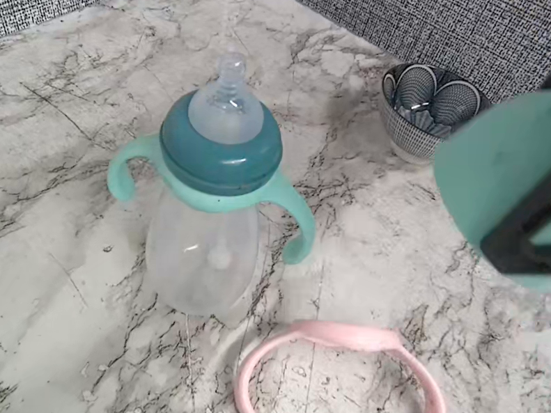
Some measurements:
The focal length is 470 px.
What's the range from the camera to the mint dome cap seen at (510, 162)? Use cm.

Close to 17.4 centimeters.

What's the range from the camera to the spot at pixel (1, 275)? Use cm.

Close to 30.0 centimeters.

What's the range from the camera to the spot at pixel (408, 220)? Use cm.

Close to 43.5 centimeters.

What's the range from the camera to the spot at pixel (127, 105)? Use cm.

Close to 43.7 centimeters.

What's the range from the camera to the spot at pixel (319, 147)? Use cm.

Close to 46.6 centimeters.

